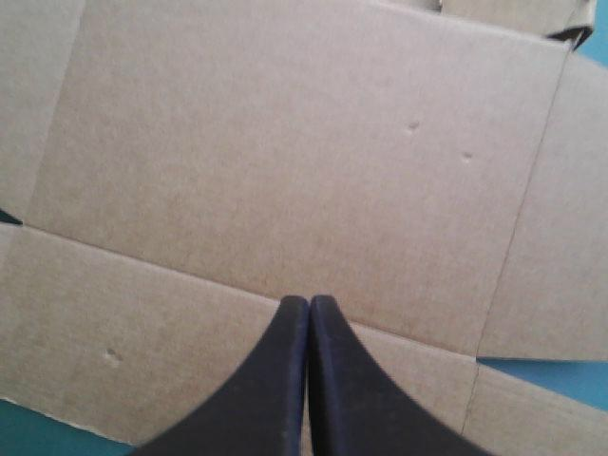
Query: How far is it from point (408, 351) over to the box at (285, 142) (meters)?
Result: Approximately 0.139 m.
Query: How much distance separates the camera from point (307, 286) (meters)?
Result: Approximately 0.268 m.
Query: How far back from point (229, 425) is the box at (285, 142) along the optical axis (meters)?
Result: Approximately 0.212 m.
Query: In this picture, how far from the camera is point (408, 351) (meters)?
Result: Approximately 0.263 m.
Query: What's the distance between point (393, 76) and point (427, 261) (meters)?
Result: Approximately 0.111 m.
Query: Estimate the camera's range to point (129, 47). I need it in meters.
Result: Approximately 0.286 m.
